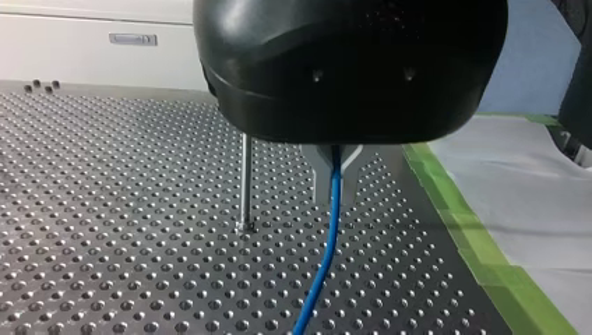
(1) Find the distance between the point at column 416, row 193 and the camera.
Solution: 47.9 centimeters or so.
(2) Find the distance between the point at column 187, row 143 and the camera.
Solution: 54.1 centimeters or so.
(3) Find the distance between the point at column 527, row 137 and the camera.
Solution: 70.3 centimeters or so.
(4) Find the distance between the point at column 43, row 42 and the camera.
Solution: 108.7 centimeters or so.
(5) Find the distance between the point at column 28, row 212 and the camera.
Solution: 38.2 centimeters or so.
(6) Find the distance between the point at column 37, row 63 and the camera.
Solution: 110.8 centimeters or so.
